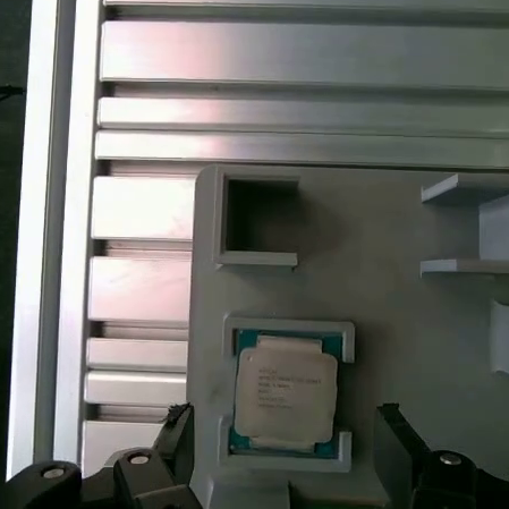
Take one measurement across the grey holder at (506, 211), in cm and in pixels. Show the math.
Actual size ≈ 3.6 cm
Opposite edges: (480, 180), (480, 272)
Apparent size = 272 − 180 = 92 px
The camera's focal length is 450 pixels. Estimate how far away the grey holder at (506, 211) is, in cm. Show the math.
Distance from the camera = focal length × actual size ÷ apparent size = 450 × 3.6 ÷ 92 = 17.6 cm
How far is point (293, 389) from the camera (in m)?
0.19
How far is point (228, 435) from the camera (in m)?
0.20
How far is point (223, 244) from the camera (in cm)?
17.5
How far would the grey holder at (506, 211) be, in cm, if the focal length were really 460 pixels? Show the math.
Distance from the camera = focal length × actual size ÷ apparent size = 460 × 3.6 ÷ 92 = 18.0 cm
